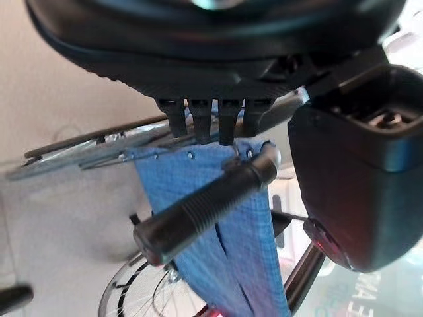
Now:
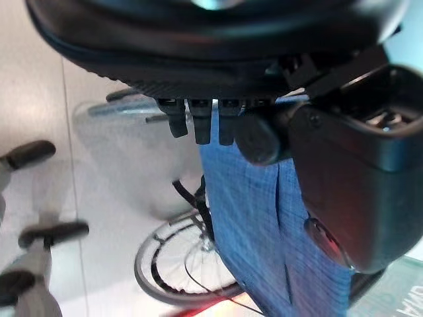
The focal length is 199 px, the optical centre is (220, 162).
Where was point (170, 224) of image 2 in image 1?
[130, 265]
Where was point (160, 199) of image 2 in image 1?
[115, 240]
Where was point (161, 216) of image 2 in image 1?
[118, 257]
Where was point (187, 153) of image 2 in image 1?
[139, 187]
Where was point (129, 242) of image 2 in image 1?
[83, 297]
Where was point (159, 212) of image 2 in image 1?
[115, 253]
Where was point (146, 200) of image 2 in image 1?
[98, 245]
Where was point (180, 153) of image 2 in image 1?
[131, 189]
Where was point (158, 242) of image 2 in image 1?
[120, 289]
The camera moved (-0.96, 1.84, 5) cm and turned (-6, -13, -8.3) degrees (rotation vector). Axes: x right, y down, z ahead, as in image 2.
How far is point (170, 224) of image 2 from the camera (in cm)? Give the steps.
Match in image 1: (130, 265)
Lens distortion: small
Without the rotation = (130, 265) rotated by (6, 13, 8.3) degrees = (172, 224)
Parallax in x = 172 - 170 = 2 px, too small to triangulate
Depth ≈ 81.1 cm
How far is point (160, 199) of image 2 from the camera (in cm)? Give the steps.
Match in image 1: (115, 240)
Lens distortion: small
Without the rotation = (115, 240) rotated by (6, 13, 8.3) degrees = (162, 200)
Parallax in x = 162 - 160 = 2 px, too small to triangulate
Depth ≈ 82.8 cm
